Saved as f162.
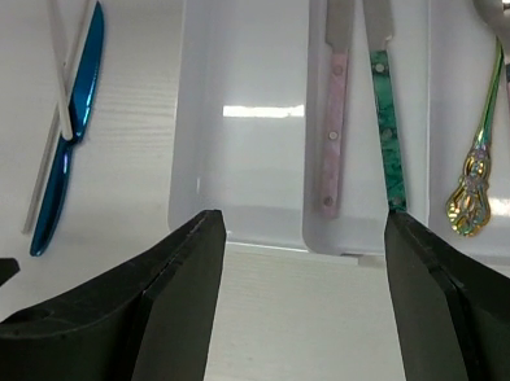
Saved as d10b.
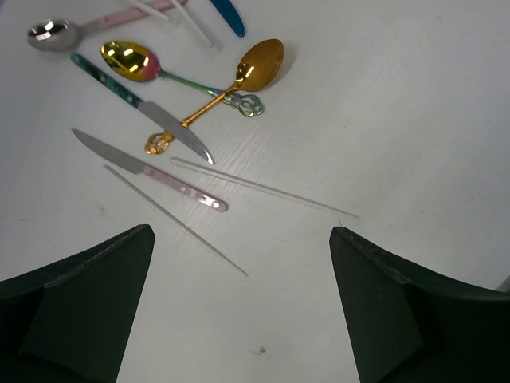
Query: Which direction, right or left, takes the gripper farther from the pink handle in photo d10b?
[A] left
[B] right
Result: [B]
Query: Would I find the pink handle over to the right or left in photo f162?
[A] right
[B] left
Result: [A]
